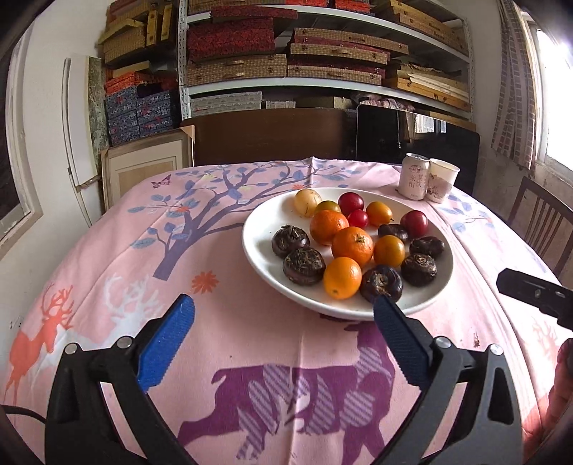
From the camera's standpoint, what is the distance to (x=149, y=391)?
0.119 meters

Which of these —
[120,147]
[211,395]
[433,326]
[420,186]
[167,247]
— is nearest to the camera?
[211,395]

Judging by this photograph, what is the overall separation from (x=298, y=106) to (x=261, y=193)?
1014 mm

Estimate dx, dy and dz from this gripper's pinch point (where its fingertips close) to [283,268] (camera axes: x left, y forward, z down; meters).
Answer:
(0.000, 0.087, -0.002)

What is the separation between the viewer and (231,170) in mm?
526

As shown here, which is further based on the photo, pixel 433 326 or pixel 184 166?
pixel 184 166

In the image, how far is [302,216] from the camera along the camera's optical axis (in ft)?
1.071

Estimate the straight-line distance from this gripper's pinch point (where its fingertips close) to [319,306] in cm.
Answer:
4.0

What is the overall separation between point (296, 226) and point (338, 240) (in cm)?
9.9

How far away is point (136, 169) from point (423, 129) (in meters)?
1.653

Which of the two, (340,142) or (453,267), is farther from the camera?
(340,142)

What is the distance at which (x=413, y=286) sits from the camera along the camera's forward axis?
7.94 inches

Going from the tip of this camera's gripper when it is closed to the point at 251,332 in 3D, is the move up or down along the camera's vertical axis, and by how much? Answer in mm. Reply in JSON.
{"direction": "down", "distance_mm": 49}

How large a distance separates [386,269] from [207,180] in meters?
0.427

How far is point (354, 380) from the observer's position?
13.7 cm

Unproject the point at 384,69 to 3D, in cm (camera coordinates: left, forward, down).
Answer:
(-62.0, 96.4, -102.8)

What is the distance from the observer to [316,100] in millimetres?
1094

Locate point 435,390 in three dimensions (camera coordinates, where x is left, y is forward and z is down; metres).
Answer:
(-0.044, 0.041, 0.045)

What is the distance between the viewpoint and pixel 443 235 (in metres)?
0.232

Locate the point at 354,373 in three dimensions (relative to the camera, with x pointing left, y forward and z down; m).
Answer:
(-0.055, 0.142, 0.108)

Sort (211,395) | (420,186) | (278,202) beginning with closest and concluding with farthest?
(211,395)
(278,202)
(420,186)

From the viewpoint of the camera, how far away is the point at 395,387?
0.411 ft

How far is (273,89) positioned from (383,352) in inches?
52.84

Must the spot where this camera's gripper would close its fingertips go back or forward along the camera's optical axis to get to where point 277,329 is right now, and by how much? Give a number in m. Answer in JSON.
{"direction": "forward", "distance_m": 0.050}

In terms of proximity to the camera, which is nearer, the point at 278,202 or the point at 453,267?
the point at 453,267

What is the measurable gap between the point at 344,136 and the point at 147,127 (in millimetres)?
1170

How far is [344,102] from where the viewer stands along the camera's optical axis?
1.079 meters
